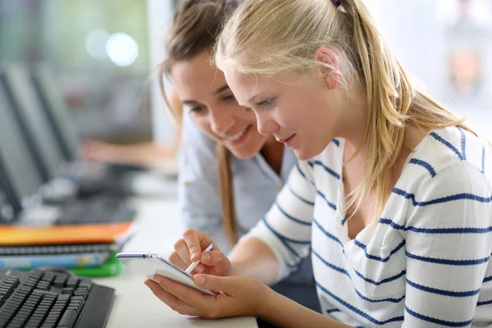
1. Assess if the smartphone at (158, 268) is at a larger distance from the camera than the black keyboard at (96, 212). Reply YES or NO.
NO.
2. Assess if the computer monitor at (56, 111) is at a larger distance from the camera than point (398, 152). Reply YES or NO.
YES.
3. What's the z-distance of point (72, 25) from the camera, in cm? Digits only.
316.9
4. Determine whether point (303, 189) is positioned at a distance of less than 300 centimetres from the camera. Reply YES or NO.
YES.
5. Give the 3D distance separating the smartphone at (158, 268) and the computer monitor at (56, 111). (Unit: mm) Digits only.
1192
